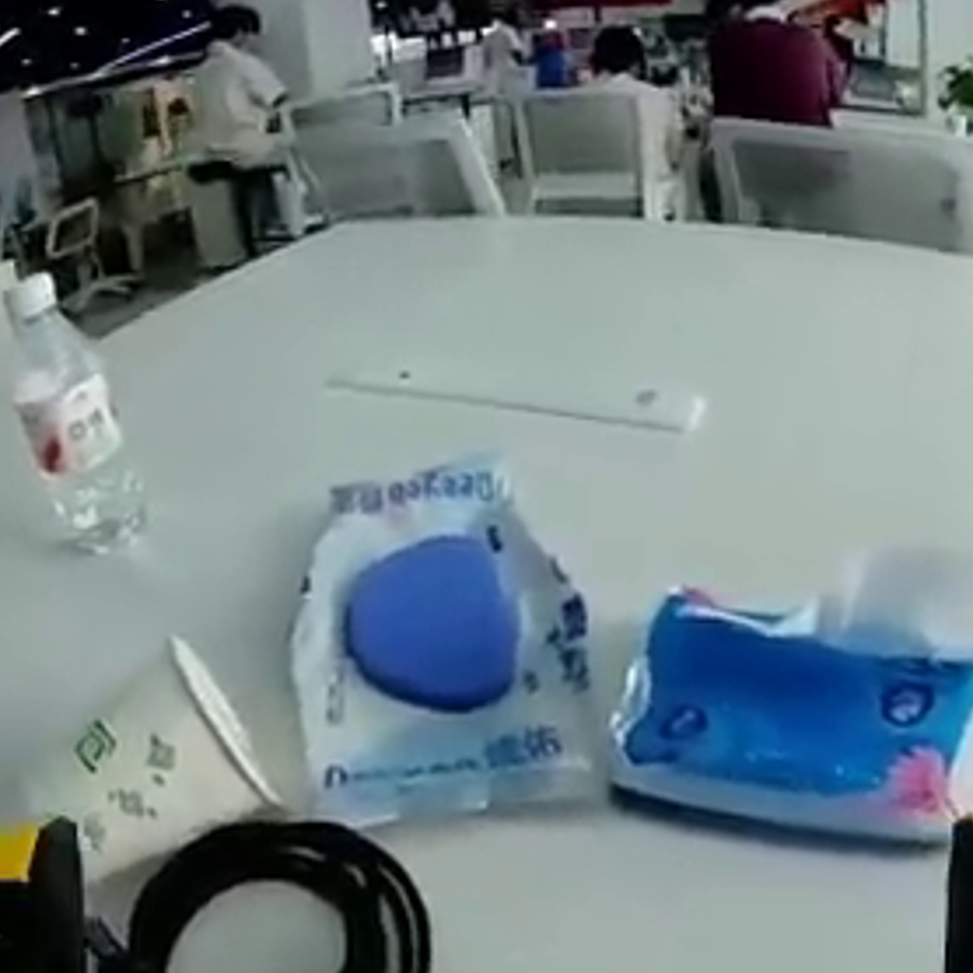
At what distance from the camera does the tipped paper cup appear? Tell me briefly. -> Maybe 227 millimeters.
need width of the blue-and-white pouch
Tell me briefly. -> About 136 millimeters, judging by the image.
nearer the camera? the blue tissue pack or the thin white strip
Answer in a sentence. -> That's the blue tissue pack.
